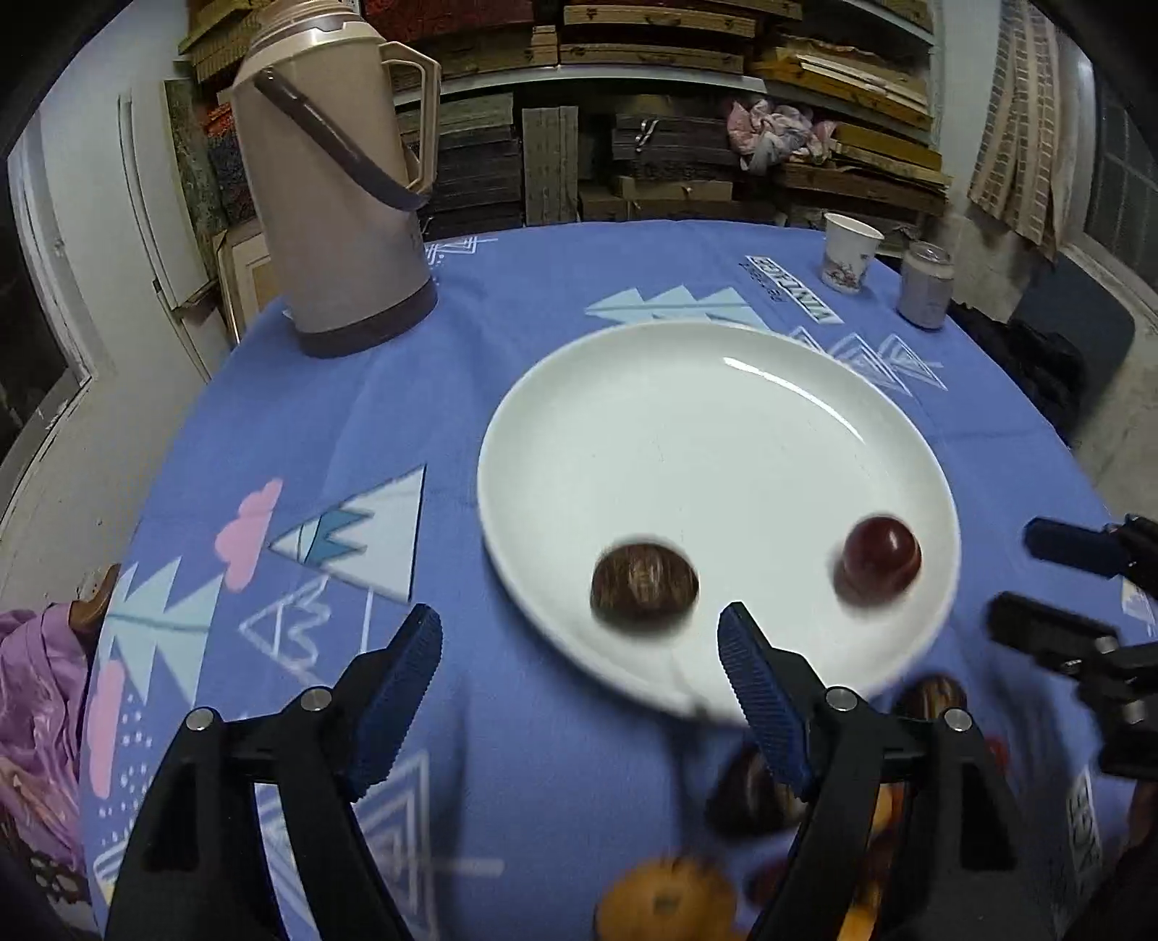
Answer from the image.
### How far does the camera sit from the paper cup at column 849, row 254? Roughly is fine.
38 centimeters.

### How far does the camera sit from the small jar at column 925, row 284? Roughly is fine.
33 centimeters.

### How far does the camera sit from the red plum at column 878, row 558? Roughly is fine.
16 centimeters.

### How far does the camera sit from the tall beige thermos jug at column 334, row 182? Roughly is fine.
25 centimeters.

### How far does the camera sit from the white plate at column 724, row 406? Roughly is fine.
27 centimeters.

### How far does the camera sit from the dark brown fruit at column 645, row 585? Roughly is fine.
17 centimeters.

